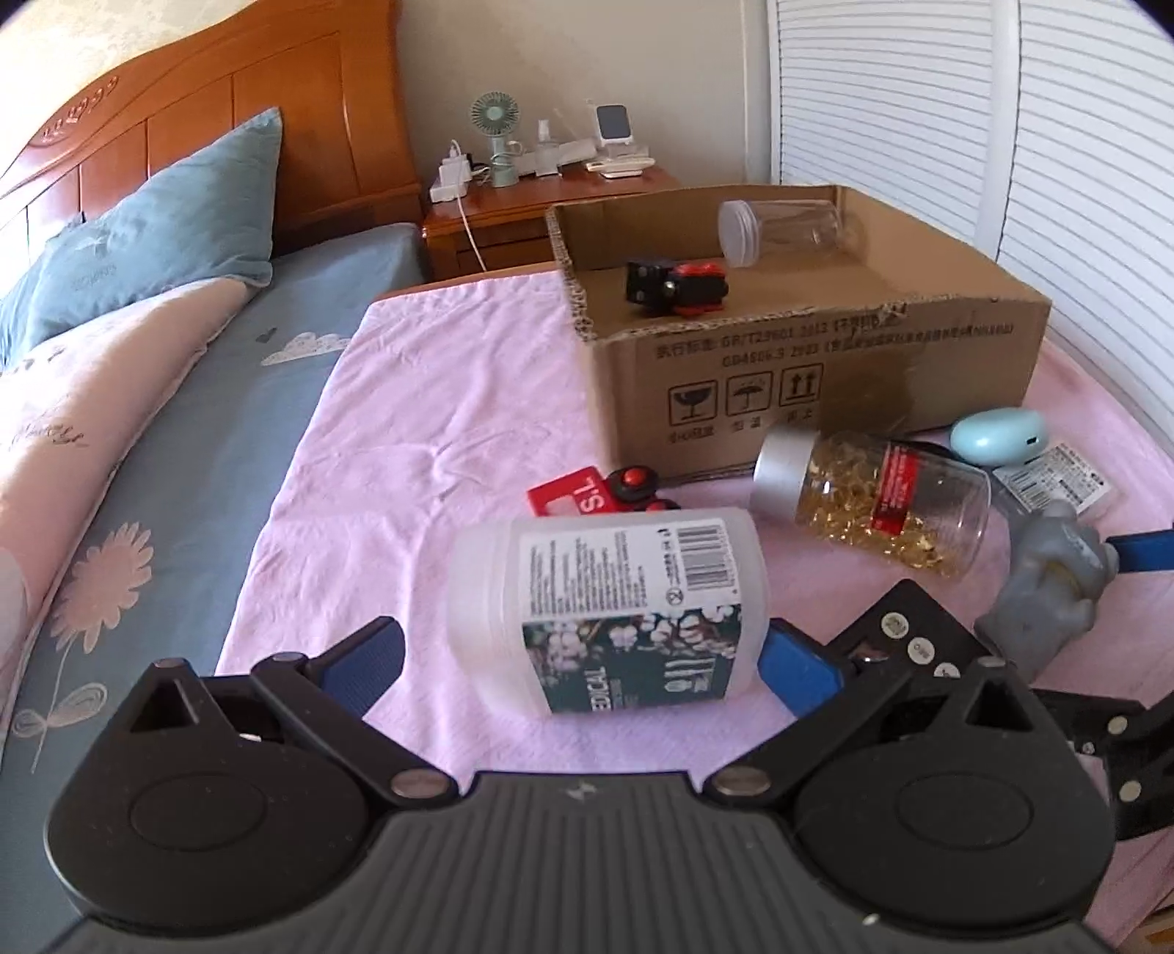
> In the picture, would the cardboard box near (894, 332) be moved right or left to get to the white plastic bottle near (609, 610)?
Left.
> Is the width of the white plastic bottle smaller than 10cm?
Yes.
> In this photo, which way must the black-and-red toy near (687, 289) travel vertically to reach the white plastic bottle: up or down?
Down.
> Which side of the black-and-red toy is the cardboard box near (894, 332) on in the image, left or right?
Right.
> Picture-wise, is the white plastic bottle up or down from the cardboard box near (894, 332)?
Down.
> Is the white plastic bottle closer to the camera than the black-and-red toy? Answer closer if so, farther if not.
Closer.
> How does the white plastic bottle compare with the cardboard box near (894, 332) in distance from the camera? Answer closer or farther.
Closer.
